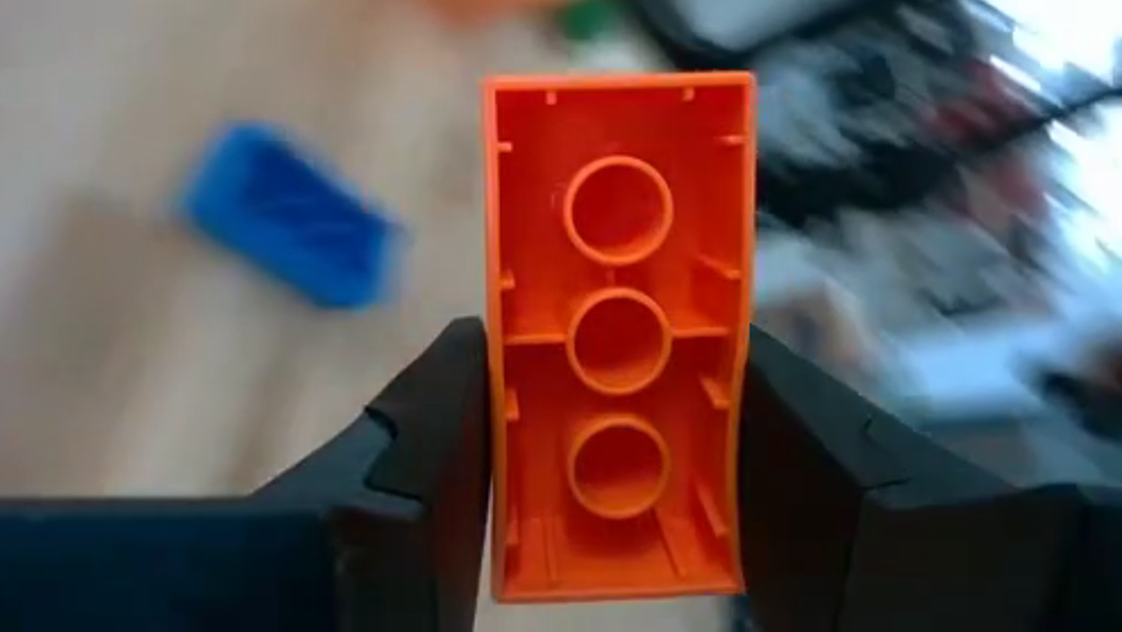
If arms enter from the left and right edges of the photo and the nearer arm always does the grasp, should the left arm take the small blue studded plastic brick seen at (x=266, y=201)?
yes
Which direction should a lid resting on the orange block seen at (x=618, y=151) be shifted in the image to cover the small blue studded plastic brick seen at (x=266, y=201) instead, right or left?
left
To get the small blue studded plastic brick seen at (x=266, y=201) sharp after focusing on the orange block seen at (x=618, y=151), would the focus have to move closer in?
no
